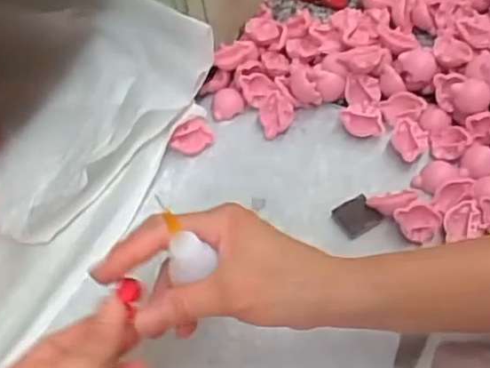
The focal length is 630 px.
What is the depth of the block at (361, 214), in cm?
47.8
